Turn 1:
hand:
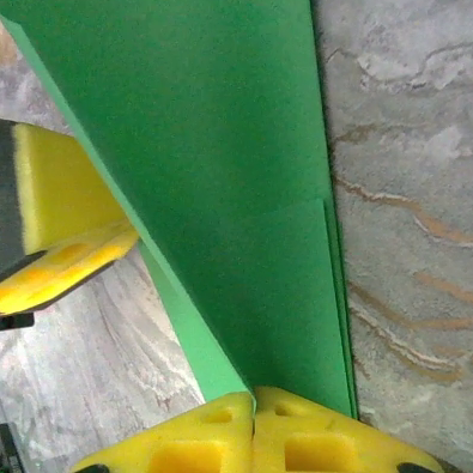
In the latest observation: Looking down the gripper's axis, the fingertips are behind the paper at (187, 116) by 0.7 inches.
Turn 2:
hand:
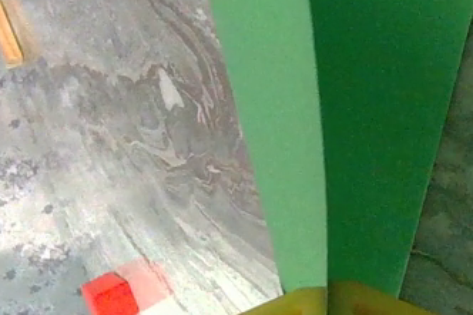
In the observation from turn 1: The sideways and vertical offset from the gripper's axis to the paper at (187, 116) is 0.5 inches left and 2.2 inches up.
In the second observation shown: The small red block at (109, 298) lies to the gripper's left.
